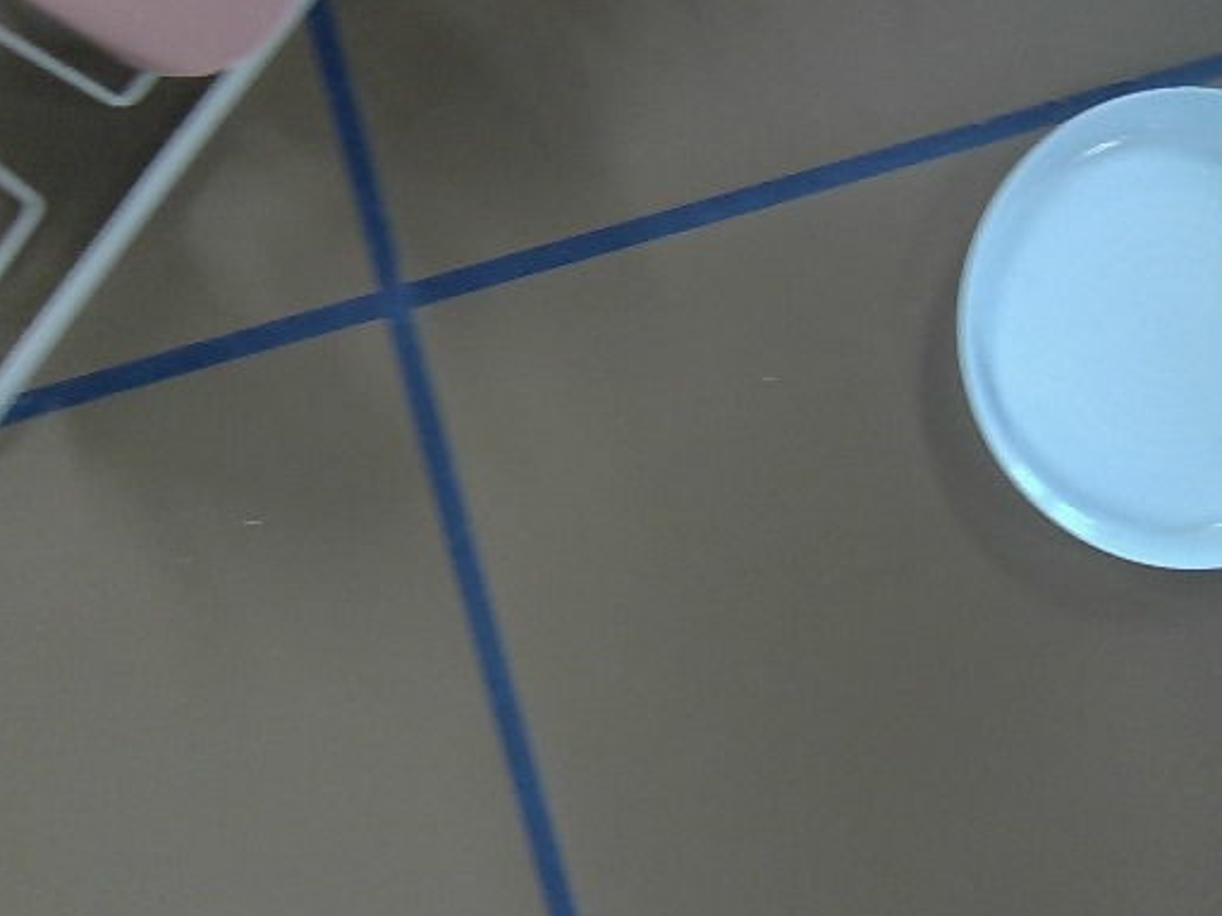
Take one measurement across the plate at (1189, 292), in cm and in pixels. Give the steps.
Actual size ≈ 18.7 cm
Opposite edges: (1189, 89), (1189, 568)
Size in pixels = 568 - 89 = 479 px
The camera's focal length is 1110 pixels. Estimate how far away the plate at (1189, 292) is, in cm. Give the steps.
Distance from the camera = focal length · actual size / size in pixels = 1110 · 18.7 / 479 = 43.3 cm
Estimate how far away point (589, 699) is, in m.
0.411
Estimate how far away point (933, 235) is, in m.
0.432
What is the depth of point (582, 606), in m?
0.413
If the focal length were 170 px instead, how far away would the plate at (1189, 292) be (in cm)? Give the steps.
Distance from the camera = focal length · actual size / size in pixels = 170 · 18.7 / 479 = 6.6 cm
